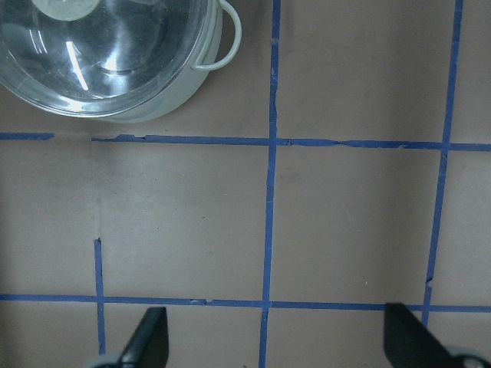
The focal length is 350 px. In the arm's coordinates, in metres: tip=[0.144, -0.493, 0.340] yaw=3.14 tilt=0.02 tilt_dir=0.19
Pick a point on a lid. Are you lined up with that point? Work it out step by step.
Lid: pixel (100, 45)
Where the gripper would land: (260, 202)
Gap right in the image ~ -0.188 m
Gap up in the image ~ 0.199 m
Image right, in the arm's axes = (cos(yaw), sin(yaw)) = (cos(3.14), sin(3.14)) = (-1.000, 0.002)
Image up, in the arm's axes = (-sin(yaw), cos(yaw)) = (-0.002, -1.000)
Move = gap right * image right + gap up * image up = -0.188 * (-1.000, 0.002) + 0.199 * (-0.002, -1.000) = (0.188, -0.199) m
Target = tip + move = (0.144, -0.493) + (0.188, -0.199) = (0.332, -0.692) m
Distance to move = sqrt(0.188**2 + (-0.199)**2) = 0.274 m
Lined up (within 0.02 m)? 0.274 >= 0.02, so no
